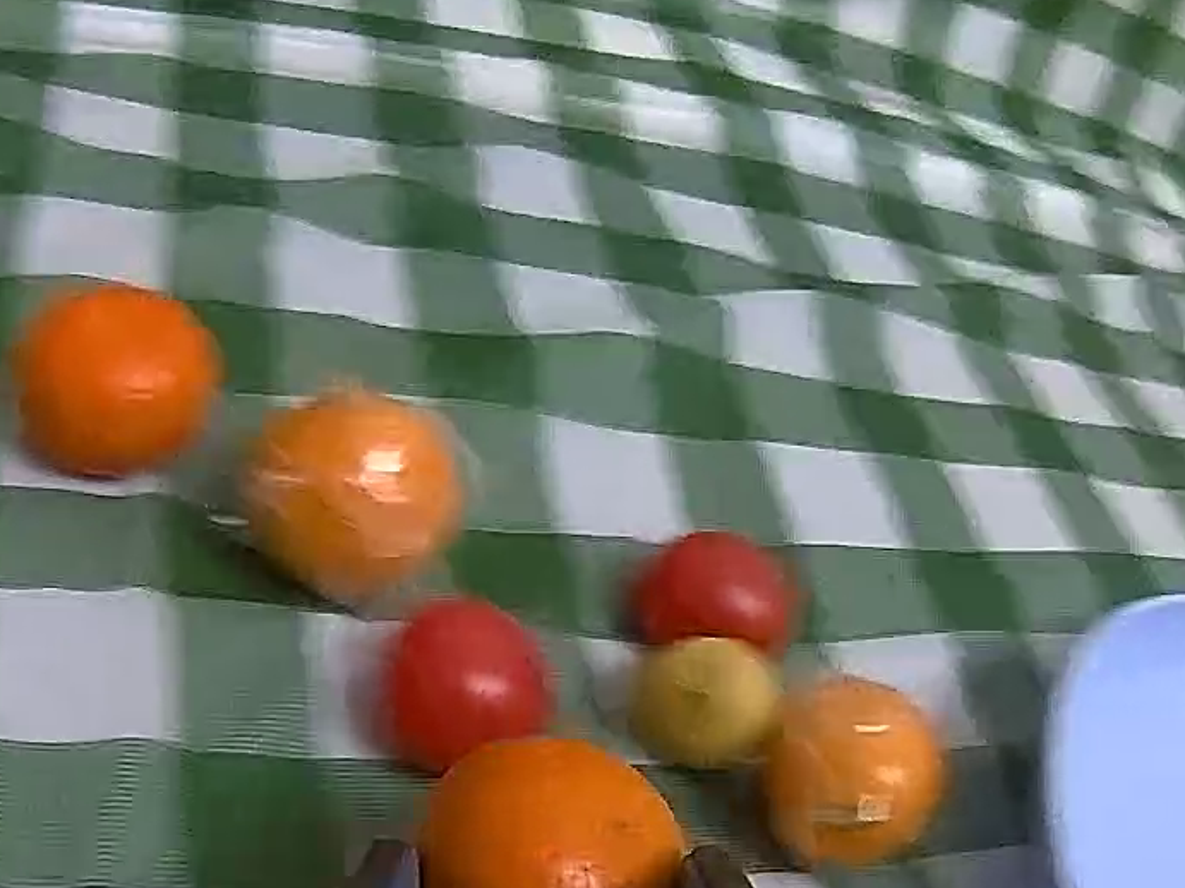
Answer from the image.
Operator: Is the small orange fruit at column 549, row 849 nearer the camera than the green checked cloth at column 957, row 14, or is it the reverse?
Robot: The small orange fruit
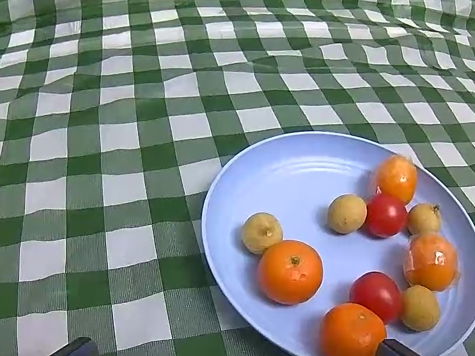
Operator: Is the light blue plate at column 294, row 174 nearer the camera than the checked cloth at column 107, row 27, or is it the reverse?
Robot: The light blue plate
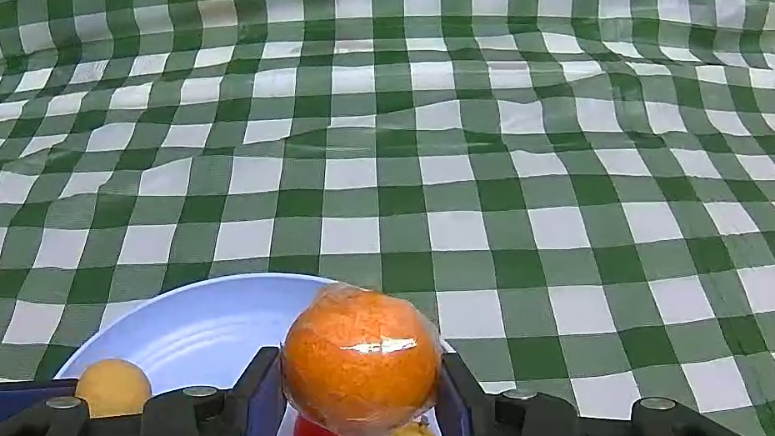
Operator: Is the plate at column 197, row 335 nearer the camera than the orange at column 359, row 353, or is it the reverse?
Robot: The orange
